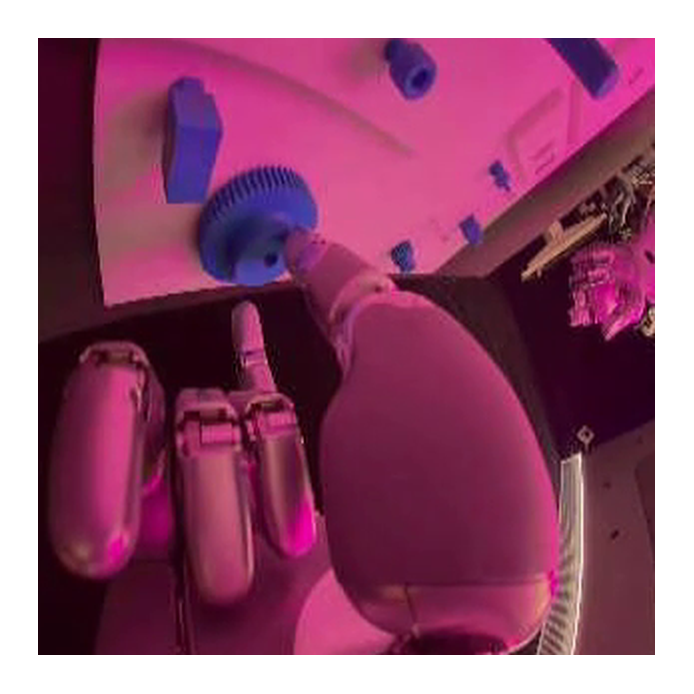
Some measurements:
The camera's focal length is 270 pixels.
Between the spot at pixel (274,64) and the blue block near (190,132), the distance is 30 millimeters.
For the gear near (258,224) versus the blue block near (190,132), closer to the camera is the blue block.
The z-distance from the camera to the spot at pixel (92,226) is 75 millimeters.
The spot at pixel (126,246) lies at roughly 89 millimeters from the camera.
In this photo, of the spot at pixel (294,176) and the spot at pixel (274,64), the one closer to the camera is the spot at pixel (274,64).
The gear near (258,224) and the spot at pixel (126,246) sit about 60 millimeters from each other.
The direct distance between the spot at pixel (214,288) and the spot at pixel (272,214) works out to 80 millimeters.
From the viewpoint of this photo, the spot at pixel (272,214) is 109 millimeters away.
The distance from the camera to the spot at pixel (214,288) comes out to 164 millimeters.
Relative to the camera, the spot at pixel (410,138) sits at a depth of 120 millimeters.
